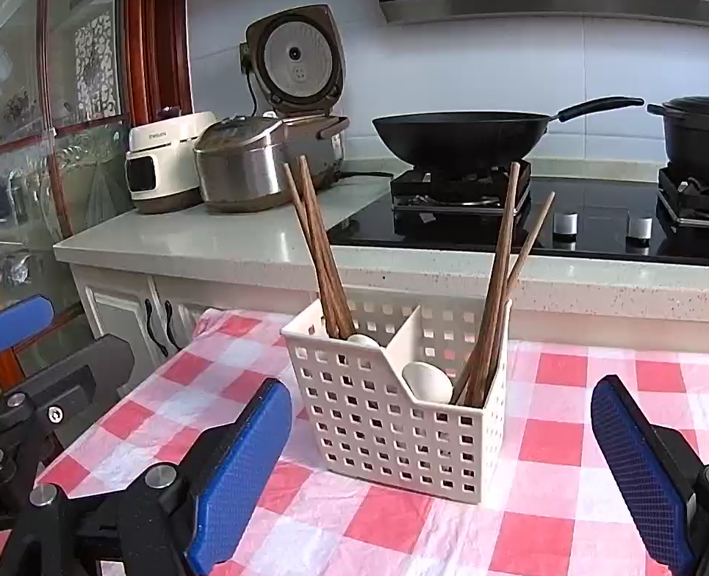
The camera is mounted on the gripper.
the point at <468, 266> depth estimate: 51.8 cm.
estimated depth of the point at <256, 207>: 89.6 cm.
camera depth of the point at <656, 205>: 64.2 cm.
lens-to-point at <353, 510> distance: 33.9 cm.
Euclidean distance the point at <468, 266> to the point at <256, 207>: 52.2 cm.
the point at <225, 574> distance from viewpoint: 29.0 cm.
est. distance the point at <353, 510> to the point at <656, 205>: 68.0 cm.
